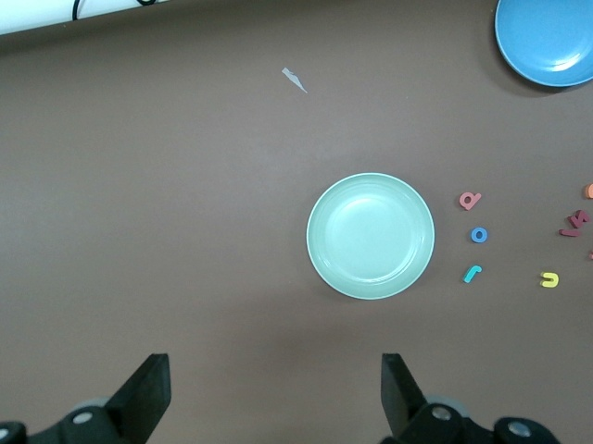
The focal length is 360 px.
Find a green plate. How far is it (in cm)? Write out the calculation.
Pixel: (372, 236)
Endpoints: (306, 236), (435, 236)
Size in the image = 435 − 306 = 129 px
Physical size ≈ 19.9 cm
Depth = focal length × physical size / size in the image = 360 × 19.9 / 129 = 55.5 cm
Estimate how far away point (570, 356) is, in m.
0.579
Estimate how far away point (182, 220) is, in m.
0.590
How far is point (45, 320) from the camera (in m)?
0.607
